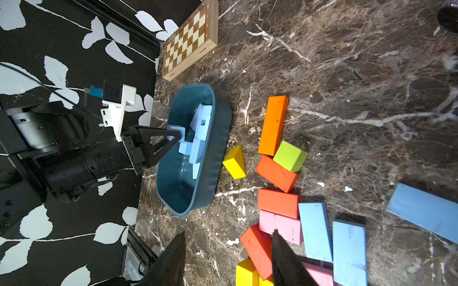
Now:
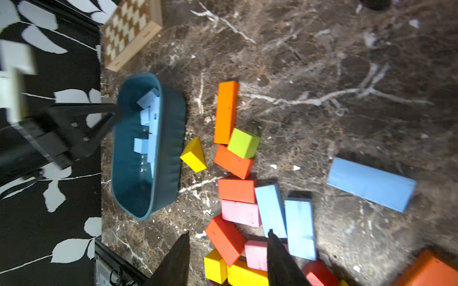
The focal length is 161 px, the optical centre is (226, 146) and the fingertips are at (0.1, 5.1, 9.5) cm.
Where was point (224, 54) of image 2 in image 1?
[276, 70]
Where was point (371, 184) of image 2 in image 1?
[447, 219]
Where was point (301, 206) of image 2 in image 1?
[353, 231]
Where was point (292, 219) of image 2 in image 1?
[340, 243]
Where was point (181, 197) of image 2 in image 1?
[216, 201]
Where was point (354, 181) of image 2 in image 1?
[424, 213]
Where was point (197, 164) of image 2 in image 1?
[238, 171]
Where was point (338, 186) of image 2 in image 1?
[402, 215]
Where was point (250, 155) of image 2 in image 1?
[296, 169]
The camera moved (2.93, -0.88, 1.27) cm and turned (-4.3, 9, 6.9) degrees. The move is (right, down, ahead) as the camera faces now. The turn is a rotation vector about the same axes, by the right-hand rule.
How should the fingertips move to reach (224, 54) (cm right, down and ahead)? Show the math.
Match in image 1: (276, 70)
Lens distortion: small
Without the rotation = (276, 70) rotated by (4.3, -9, -6.9) degrees = (241, 53)
Shift in x = 241 - 224 = 17 px
Pixels from centre = 241 - 226 = 15 px
Depth = (focal length · move right - pixels from centre · move ahead) / shift = (161 · 2.93 - 15 · 1.27) / 17 = (471.73 - 19.05) / 17 = 452.68 / 17 = 26.6 cm
Right of the camera ≈ -0.4 cm
Down from the camera ≈ -14.3 cm
From the fingertips = (right, down, depth) - fingertips = (-0.4, -14.3, 26.6) - (0.1, 5.1, 9.5) = (-0.5, -19.4, 17.1) cm
Between the fingers? no
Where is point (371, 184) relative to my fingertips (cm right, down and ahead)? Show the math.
Match in image 1: (447, 219)
Lens distortion: small
Without the rotation = (447, 219) rotated by (4.3, -9, -6.9) degrees = (388, 174)
Shift in x = 388 - 371 = 17 px
Pixels from centre = 388 - 226 = 162 px
Depth = (focal length · move right - pixels from centre · move ahead) / shift = (161 · 2.93 - 162 · 1.27) / 17 = (471.73 - 205.74) / 17 = 265.99 / 17 = 15.6 cm
Right of the camera ≈ 14.1 cm
Down from the camera ≈ 3.4 cm
From the fingertips = (right, down, depth) - fingertips = (14.1, 3.4, 15.6) - (0.1, 5.1, 9.5) = (14.0, -1.7, 6.1) cm
Between the fingers? no
